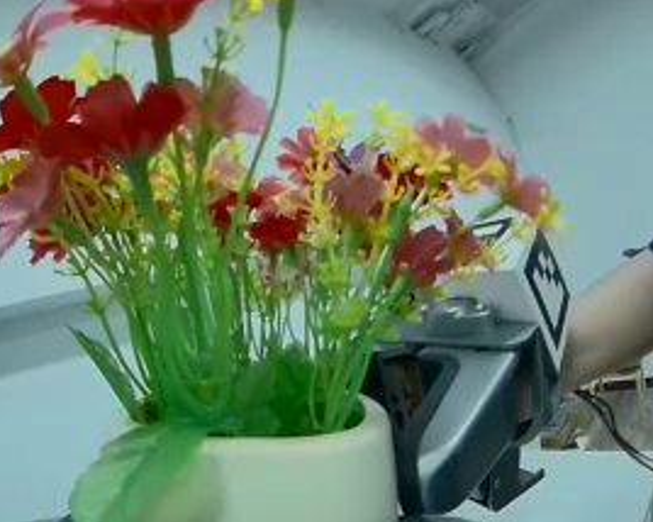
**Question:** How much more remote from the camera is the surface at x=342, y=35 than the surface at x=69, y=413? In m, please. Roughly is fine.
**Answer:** 1.3 metres

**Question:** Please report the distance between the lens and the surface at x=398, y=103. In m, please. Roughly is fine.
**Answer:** 2.1 metres

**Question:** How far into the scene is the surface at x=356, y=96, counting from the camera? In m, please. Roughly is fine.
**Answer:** 1.9 metres

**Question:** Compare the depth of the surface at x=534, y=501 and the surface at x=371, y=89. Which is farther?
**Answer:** the surface at x=371, y=89

